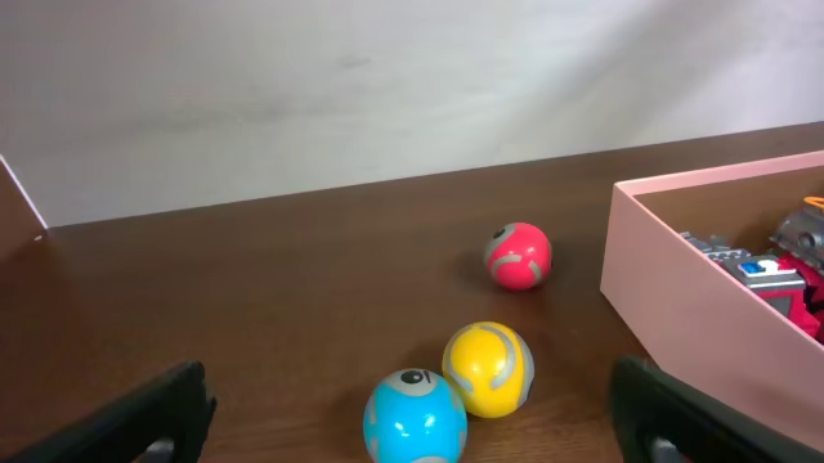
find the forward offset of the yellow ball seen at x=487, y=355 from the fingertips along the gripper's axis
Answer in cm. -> 12.1 cm
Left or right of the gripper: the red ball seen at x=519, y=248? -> right
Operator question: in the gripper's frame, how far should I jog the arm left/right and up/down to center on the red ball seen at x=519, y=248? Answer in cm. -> right 8.8 cm, down 9.4 cm
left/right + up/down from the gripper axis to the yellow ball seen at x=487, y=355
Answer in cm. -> right 4.4 cm, down 10.3 cm
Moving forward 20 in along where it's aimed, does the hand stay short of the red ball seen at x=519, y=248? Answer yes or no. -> no
